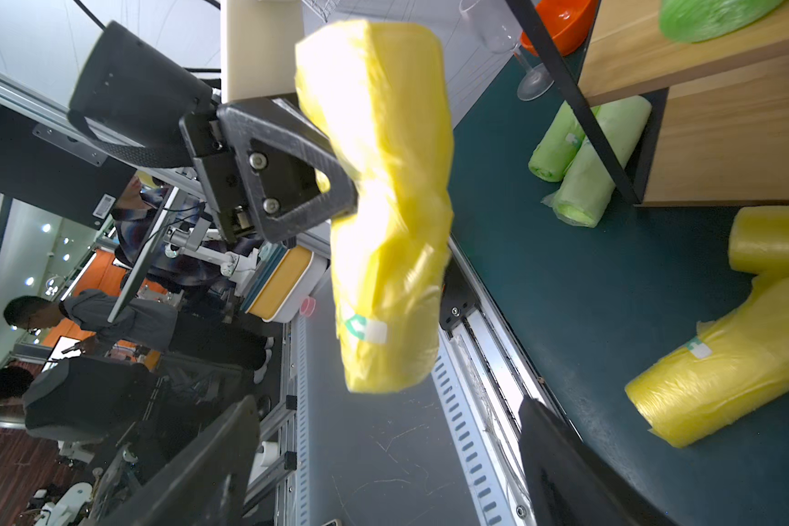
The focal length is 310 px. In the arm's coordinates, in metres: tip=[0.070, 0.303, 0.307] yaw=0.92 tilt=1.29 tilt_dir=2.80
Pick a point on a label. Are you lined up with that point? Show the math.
Label: pixel (699, 349)
Spot straight below the gripper: (644, 485)
Gap right in the image: about 0.078 m
Gap up in the image: about 0.069 m
Image right, in the arm's axes = (cos(yaw), sin(yaw)) = (cos(0.92), sin(0.92)) = (0.606, 0.796)
Image up, in the arm's axes = (-sin(yaw), cos(yaw)) = (-0.796, 0.606)
Move = gap right * image right + gap up * image up = 0.078 * (0.606, 0.796) + 0.069 * (-0.796, 0.606) = (-0.008, 0.104) m
New position = tip + move = (0.070, 0.303) + (-0.008, 0.104) = (0.062, 0.407) m
Distance to move = sqrt((-0.008)^2 + 0.104^2) = 0.104 m
Lined up (within 0.02 m)? 0.104 >= 0.02, so no
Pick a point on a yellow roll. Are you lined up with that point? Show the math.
Yellow roll: pixel (727, 349)
Spot straight below the gripper: (644, 485)
Gap right in the image: about 0.092 m
Gap up in the image: about 0.065 m
Image right, in the arm's axes = (cos(yaw), sin(yaw)) = (cos(0.92), sin(0.92)) = (0.606, 0.796)
Image up, in the arm's axes = (-sin(yaw), cos(yaw)) = (-0.796, 0.606)
Move = gap right * image right + gap up * image up = 0.092 * (0.606, 0.796) + 0.065 * (-0.796, 0.606) = (0.004, 0.113) m
New position = tip + move = (0.070, 0.303) + (0.004, 0.113) = (0.074, 0.416) m
Distance to move = sqrt(0.004^2 + 0.113^2) = 0.113 m
Lined up (within 0.02 m)? 0.113 >= 0.02, so no
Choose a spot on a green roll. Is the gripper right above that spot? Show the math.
Green roll: pixel (708, 7)
Spot straight below the gripper: (644, 485)
Gap right in the image: about 0.160 m
Gap up in the image: about 0.175 m
Image right, in the arm's axes = (cos(yaw), sin(yaw)) = (cos(0.92), sin(0.92)) = (0.606, 0.796)
Image up, in the arm's axes = (-sin(yaw), cos(yaw)) = (-0.796, 0.606)
Move = gap right * image right + gap up * image up = 0.160 * (0.606, 0.796) + 0.175 * (-0.796, 0.606) = (-0.042, 0.233) m
New position = tip + move = (0.070, 0.303) + (-0.042, 0.233) = (0.028, 0.536) m
Distance to move = sqrt((-0.042)^2 + 0.233^2) = 0.237 m
Lined up (within 0.02 m)? 0.237 >= 0.02, so no
